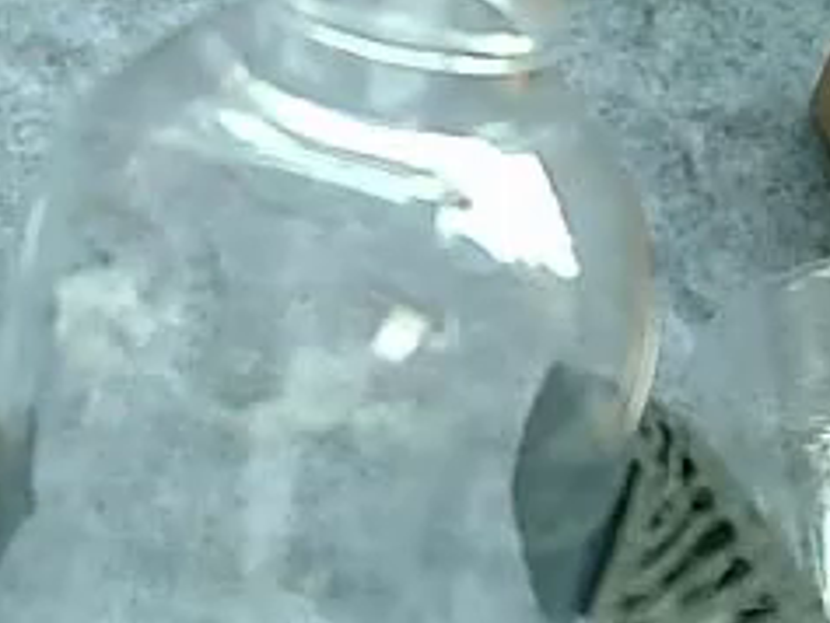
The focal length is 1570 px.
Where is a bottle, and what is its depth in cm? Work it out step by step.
Position in the image: (334, 323)
Opposite edges: (6, 339), (624, 441)
Span in pixels = sqrt((624 - 6)^2 + (441 - 339)^2) = 626 px
Actual span ≈ 5.5 cm
Depth = focal length * actual span / span in pixels = 1570 * 5.5 / 626 = 13.8 cm
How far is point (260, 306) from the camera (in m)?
0.130
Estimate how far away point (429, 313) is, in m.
0.129
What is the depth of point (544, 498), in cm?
13.5
